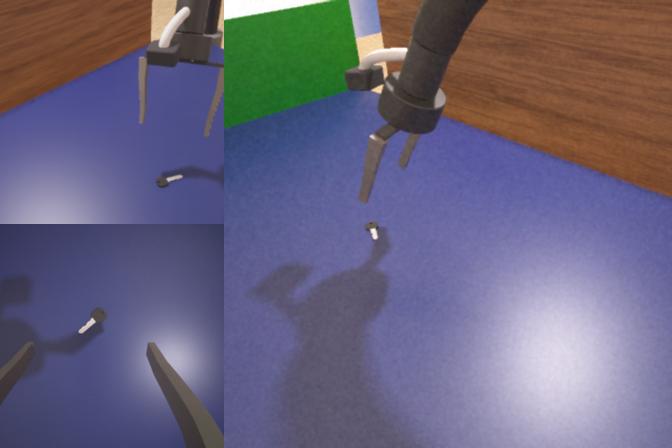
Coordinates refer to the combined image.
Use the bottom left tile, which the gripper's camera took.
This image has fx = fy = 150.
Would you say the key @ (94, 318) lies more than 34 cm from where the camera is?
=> Nope
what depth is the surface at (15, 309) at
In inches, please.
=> 8.6 in
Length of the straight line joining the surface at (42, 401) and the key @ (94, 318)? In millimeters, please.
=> 166 mm
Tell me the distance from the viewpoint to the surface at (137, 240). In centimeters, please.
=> 21.7 cm
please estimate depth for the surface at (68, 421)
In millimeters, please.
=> 222 mm
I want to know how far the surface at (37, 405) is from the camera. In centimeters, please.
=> 22.1 cm
